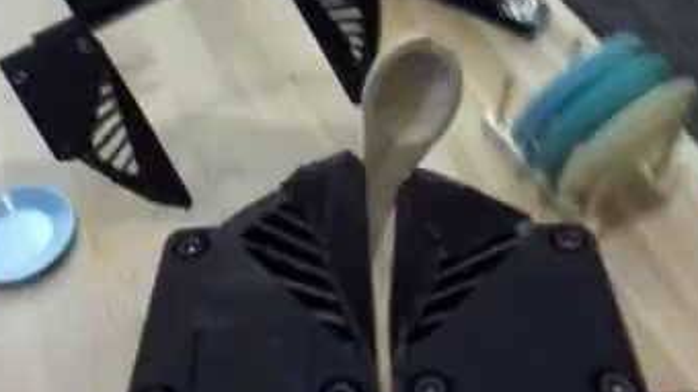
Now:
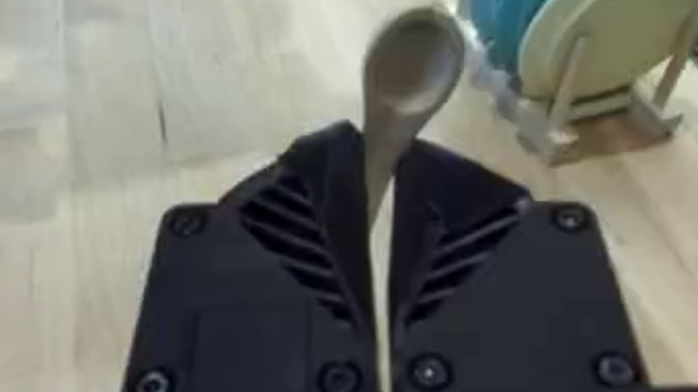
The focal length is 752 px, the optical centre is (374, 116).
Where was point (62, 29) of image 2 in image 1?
[211, 196]
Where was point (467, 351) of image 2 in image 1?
on the gripper
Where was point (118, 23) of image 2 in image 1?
[247, 180]
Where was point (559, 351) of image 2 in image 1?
on the gripper
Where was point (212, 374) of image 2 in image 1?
on the gripper
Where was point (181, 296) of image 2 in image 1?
on the gripper
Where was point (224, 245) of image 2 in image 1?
on the gripper
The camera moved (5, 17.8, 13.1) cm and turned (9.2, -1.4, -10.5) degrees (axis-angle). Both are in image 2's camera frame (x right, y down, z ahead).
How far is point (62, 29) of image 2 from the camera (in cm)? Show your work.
Match in image 1: (211, 196)
Lens distortion: small
With the camera's turn undone = (211, 196) rotated by (-9.2, 1.4, 10.5) degrees = (203, 289)
Parallax in y = 289 − 29 = 260 px
Pixels from centre = 289 − 116 = 173 px
Depth = (focal length × move down − pixels from centre × move ahead) ÷ parallax = (752 × 17.8 − 173 × 13.1) ÷ 260 = (13385.6 − 2266.3) ÷ 260 = 11119.3 ÷ 260 = 42.8 cm
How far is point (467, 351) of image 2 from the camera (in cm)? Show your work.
Match in image 1: it moves with the camera, so can't triangulate
Depth ≈ 11.6 cm
